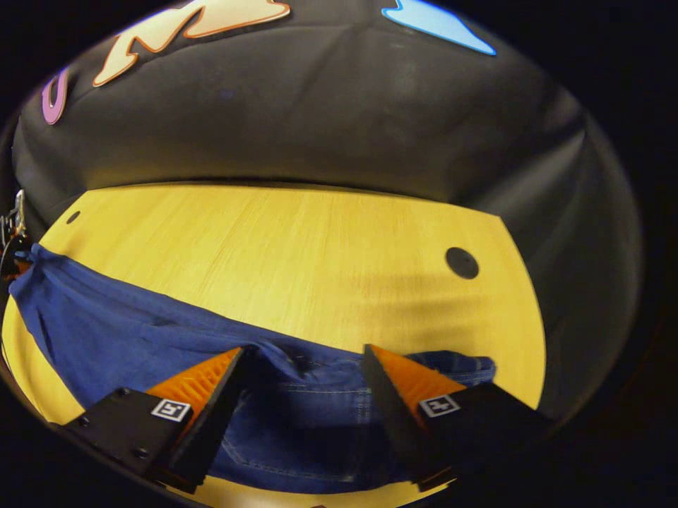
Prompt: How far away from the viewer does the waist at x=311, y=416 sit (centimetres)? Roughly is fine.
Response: 13

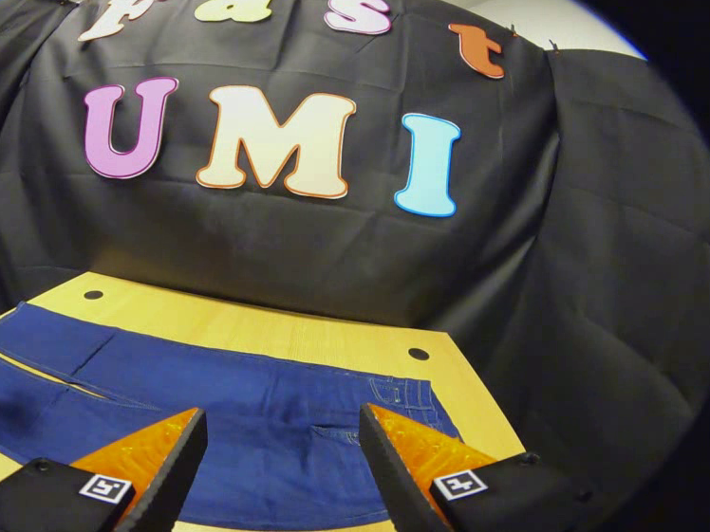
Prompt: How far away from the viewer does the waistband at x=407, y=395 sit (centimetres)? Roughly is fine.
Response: 51

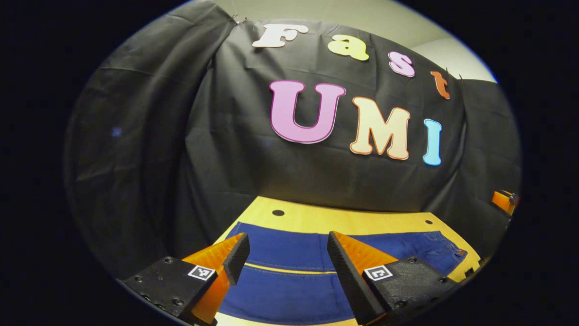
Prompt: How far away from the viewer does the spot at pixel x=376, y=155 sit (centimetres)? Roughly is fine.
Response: 62

